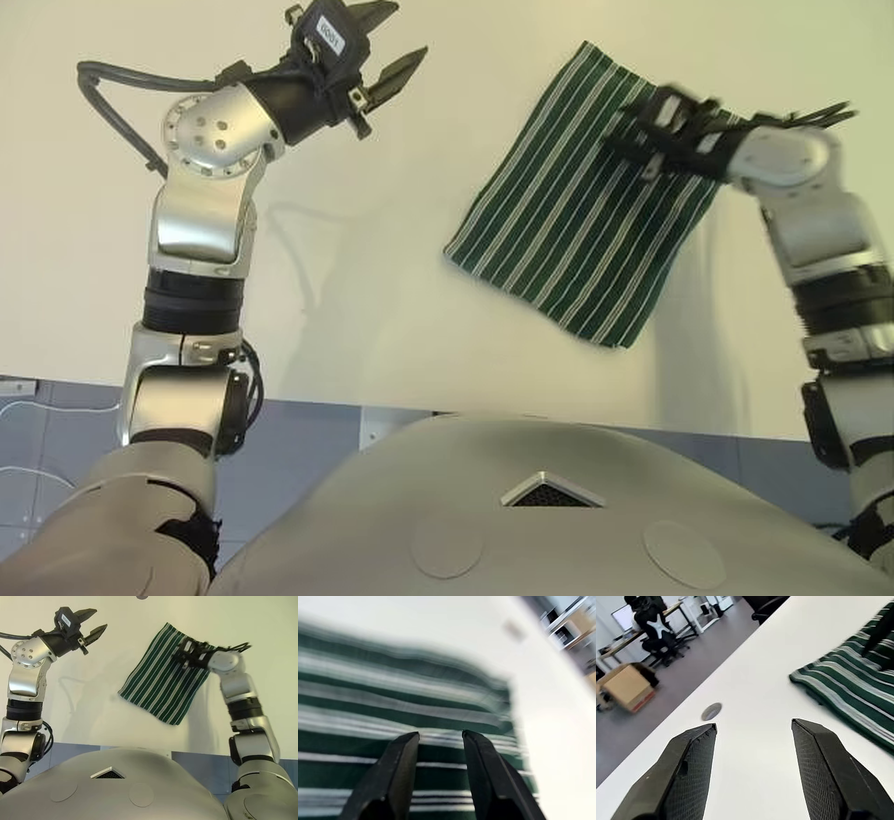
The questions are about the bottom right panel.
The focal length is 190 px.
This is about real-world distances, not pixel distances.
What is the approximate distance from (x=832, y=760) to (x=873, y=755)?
0.20 metres

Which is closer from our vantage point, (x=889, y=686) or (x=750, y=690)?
(x=889, y=686)

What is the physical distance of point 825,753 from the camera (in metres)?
0.06

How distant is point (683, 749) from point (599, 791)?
466 millimetres

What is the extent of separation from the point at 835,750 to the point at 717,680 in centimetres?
49.1

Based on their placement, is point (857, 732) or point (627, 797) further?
point (857, 732)

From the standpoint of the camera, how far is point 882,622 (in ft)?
0.91

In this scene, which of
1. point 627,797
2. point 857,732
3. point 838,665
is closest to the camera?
point 627,797

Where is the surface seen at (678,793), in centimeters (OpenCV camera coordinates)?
(-2.1, 2.7, 5.7)

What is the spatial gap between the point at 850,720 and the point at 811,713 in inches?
2.22

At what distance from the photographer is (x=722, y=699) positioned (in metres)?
0.45

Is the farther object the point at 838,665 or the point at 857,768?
the point at 838,665

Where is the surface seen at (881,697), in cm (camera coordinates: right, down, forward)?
(18.0, -1.4, 25.7)

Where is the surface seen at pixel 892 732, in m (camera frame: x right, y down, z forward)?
(0.170, 0.028, 0.221)

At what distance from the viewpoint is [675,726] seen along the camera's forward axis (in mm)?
450

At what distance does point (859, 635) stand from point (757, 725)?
25.8 centimetres

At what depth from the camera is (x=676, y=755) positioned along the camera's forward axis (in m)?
0.07

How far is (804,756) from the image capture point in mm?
82

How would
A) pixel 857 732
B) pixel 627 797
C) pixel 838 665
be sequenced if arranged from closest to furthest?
1. pixel 627 797
2. pixel 857 732
3. pixel 838 665

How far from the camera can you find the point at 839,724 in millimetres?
264

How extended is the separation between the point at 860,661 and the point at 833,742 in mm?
308

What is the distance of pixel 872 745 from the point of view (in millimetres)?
224

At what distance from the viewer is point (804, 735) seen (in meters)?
0.08
